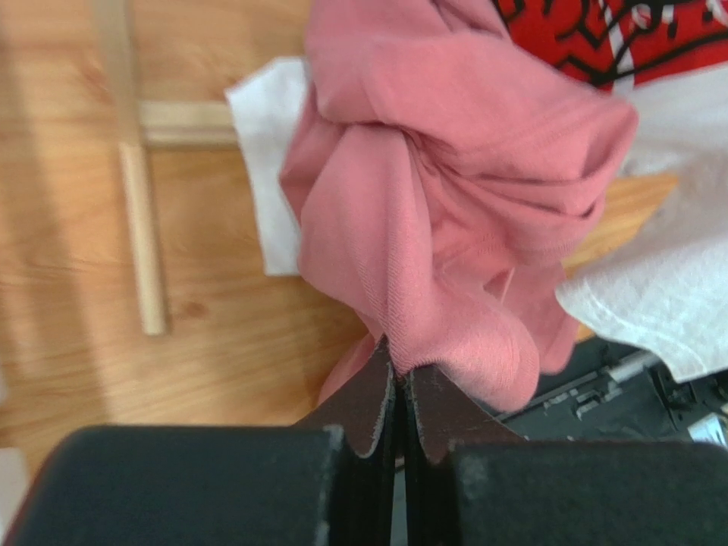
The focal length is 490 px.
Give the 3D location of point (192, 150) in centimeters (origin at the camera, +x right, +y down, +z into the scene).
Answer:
(-12.3, -8.8, 36.6)

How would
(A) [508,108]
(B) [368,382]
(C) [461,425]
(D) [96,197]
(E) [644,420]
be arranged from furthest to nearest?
(E) [644,420] > (D) [96,197] > (A) [508,108] > (B) [368,382] > (C) [461,425]

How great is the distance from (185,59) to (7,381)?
0.813ft

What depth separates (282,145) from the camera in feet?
1.17

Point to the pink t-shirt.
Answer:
(448, 194)

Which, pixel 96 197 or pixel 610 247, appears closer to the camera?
pixel 96 197

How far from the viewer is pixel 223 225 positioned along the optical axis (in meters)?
0.36

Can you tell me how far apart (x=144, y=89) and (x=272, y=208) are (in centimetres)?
12.3

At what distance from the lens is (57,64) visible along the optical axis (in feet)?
1.14

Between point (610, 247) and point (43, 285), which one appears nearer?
point (43, 285)

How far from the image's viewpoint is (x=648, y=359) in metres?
0.47

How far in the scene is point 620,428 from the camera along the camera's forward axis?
44.1 cm

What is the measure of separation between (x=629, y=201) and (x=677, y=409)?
220 millimetres

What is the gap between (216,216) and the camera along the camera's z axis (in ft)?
1.19

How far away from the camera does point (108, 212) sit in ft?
1.11

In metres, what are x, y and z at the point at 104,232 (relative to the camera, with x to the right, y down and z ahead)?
(-0.169, -0.026, 0.336)

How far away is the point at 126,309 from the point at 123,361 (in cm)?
3.3

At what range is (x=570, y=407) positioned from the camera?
428 mm
